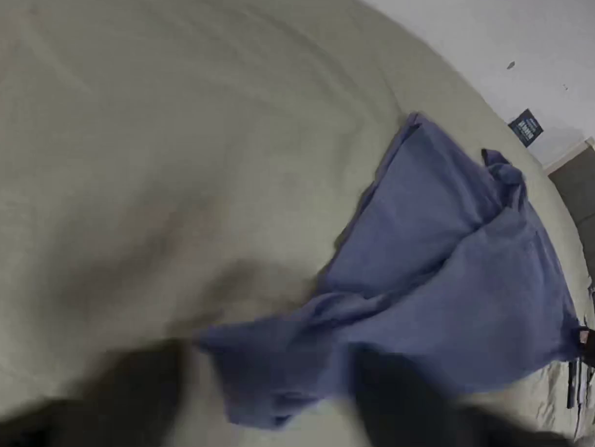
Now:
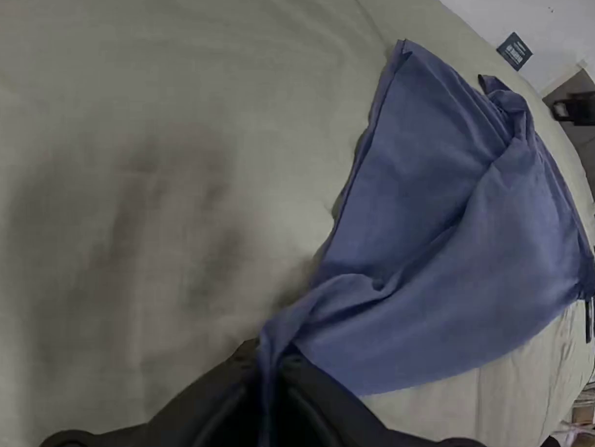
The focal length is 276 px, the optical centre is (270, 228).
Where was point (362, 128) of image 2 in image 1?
[368, 182]
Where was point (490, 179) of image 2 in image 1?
[476, 239]
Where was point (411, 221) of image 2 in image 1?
[397, 265]
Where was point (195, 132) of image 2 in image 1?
[235, 163]
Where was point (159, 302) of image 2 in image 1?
[185, 285]
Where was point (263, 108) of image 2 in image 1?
[289, 155]
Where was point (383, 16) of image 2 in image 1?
[403, 88]
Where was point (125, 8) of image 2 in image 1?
[189, 46]
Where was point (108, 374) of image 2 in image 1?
[128, 334]
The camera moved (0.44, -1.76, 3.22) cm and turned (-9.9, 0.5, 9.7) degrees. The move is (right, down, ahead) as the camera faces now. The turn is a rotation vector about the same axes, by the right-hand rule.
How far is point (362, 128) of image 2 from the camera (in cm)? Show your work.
Match in image 1: (368, 182)
Lens distortion: too large to triangulate
Estimated depth ~ 17.0 cm
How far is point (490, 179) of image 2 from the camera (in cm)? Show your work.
Match in image 1: (476, 239)
Lens distortion: too large to triangulate
Estimated depth ~ 19.8 cm
